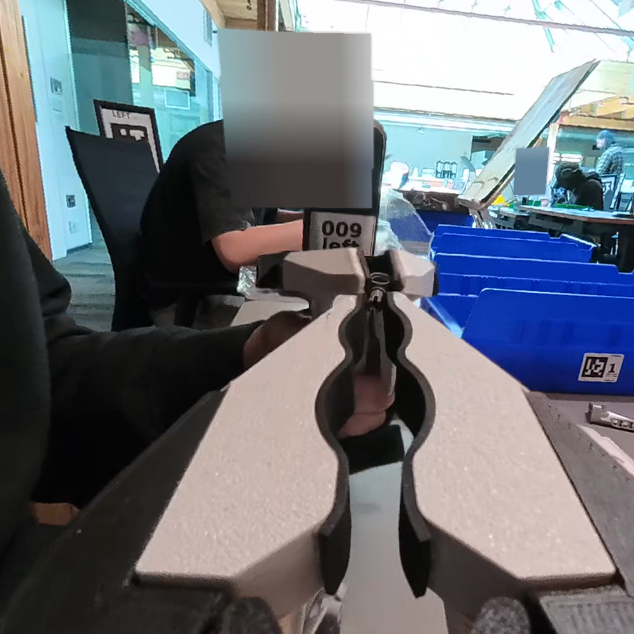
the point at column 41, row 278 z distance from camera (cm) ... 37.3
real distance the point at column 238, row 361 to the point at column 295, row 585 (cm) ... 23.3
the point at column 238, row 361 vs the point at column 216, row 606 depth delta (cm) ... 23.7
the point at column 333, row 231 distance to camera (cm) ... 30.3
